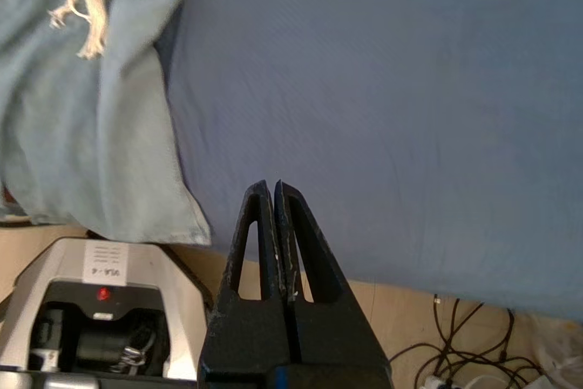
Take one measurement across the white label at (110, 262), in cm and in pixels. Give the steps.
Real size ≈ 11.2 cm
Endpoints: (83, 261), (125, 264)
Size in pixels = √((125 − 83)² + (264 − 261)²) = 42 px
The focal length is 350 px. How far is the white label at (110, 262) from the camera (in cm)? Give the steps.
Depth = focal length × real size ÷ size in pixels = 350 × 11.2 ÷ 42 = 93.3 cm
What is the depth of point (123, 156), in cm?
43.7
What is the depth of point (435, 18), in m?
0.413
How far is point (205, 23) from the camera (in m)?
0.448
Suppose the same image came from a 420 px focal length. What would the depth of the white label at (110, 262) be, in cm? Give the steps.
Depth = focal length × real size ÷ size in pixels = 420 × 11.2 ÷ 42 = 112.0 cm
